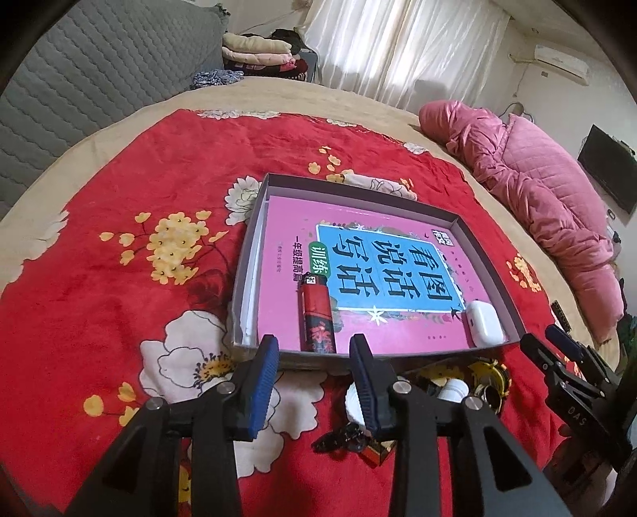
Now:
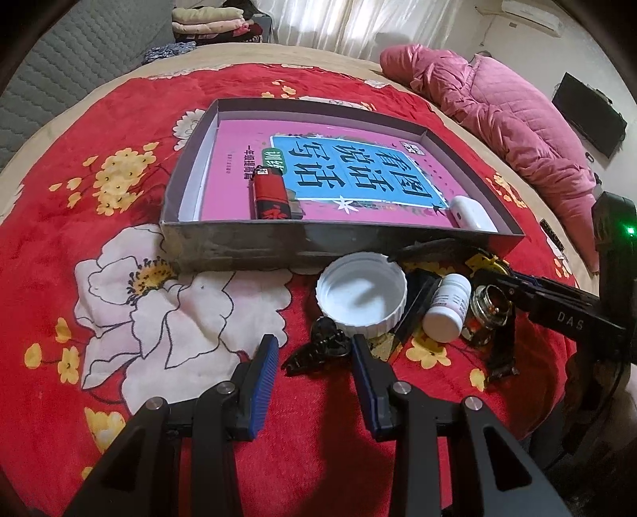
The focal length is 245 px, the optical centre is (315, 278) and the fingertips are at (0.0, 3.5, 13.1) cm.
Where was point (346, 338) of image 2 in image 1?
[364, 437]
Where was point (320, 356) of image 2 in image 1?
[341, 443]
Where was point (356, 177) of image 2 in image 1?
[390, 283]
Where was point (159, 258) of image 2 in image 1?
[222, 353]
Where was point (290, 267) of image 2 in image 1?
[327, 370]
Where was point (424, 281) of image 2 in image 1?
[430, 388]
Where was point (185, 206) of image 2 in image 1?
[244, 311]
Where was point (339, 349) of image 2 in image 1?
[358, 446]
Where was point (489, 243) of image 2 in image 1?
[492, 351]
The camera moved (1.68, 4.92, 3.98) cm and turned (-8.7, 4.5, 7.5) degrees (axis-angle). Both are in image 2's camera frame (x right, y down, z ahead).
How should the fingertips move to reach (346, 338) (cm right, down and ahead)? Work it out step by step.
Same point in image 1: (364, 437)
Lens distortion: too large to triangulate
Depth: about 11.9 cm
Right of the camera = (x - centre x) * depth / focal length = (346 - 315) * 11.9 / 245 = 1.5 cm
Down from the camera = (y - centre y) * depth / focal length = (338 - 278) * 11.9 / 245 = 2.9 cm
From the fingertips = (right, down, depth) - fingertips = (1.5, 2.9, 11.9) - (0.0, 3.5, 13.1) = (1.5, -0.6, -1.2) cm
If I closed now, would that point be between the fingertips? yes
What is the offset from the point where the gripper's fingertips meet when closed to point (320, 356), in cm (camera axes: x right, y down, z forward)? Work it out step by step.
Same point in image 1: (341, 443)
Lens distortion: too large to triangulate
Depth: about 11.3 cm
Right of the camera: about 0.2 cm
Down from the camera: about 3.8 cm
From the fingertips = (right, down, depth) - fingertips = (0.2, 3.8, 11.3) - (0.0, 3.5, 13.1) = (0.2, 0.3, -1.8) cm
If I closed now, would that point be between the fingertips? yes
